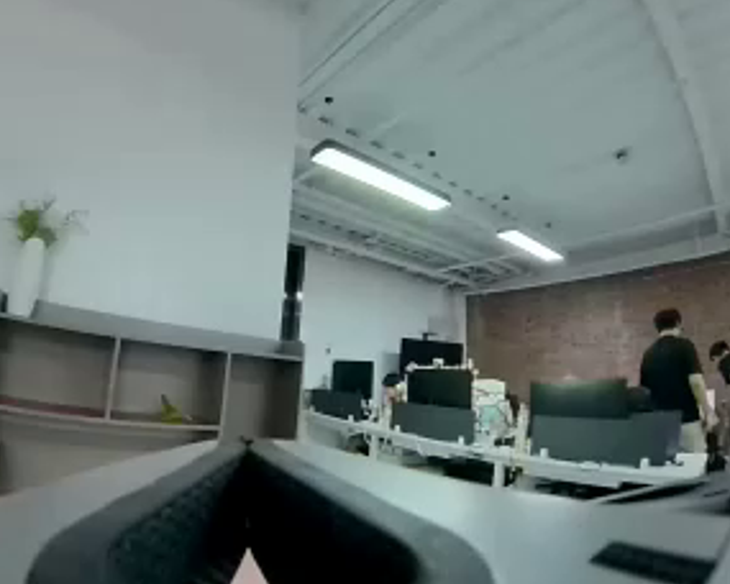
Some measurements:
Which of the spot at pixel x=403, y=29 or the spot at pixel x=119, y=475 is the shorter distance from the camera?
Options: the spot at pixel x=119, y=475 | the spot at pixel x=403, y=29
Answer: the spot at pixel x=119, y=475
The spot at pixel x=585, y=234 vs the spot at pixel x=252, y=349: is the first one nearer the camera?
Options: No | Yes
Answer: No
Which of these two is further from the camera: the spot at pixel x=180, y=6, the spot at pixel x=349, y=382?
Options: the spot at pixel x=349, y=382 | the spot at pixel x=180, y=6
Answer: the spot at pixel x=349, y=382
How far into the scene is the spot at pixel x=247, y=34, counting from the camera?
Options: 1.3 meters | 2.4 meters
Answer: 1.3 meters
How far is it from the spot at pixel x=403, y=29 over to the spot at pixel x=585, y=234?
Options: 7.6 meters | 3.7 meters
Answer: 3.7 meters
The spot at pixel x=180, y=6 and the spot at pixel x=119, y=475: distance?
Options: 3.4 meters | 0.8 meters | 1.7 meters | 0.4 meters
Answer: 1.7 meters
What's the length of the vector from the spot at pixel x=252, y=349 to the spot at pixel x=247, y=34?
Options: 1.3 meters | 2.7 meters
Answer: 1.3 meters
